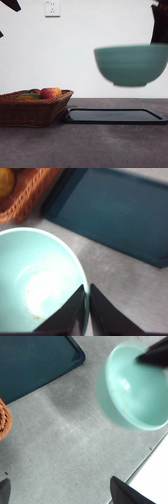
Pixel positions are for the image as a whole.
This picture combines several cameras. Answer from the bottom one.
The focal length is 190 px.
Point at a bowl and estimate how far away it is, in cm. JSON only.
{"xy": [135, 386], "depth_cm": 29.6}
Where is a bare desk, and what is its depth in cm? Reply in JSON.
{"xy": [62, 462], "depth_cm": 34.2}
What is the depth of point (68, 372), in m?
0.42
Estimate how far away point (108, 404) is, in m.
0.24
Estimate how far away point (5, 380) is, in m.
0.35
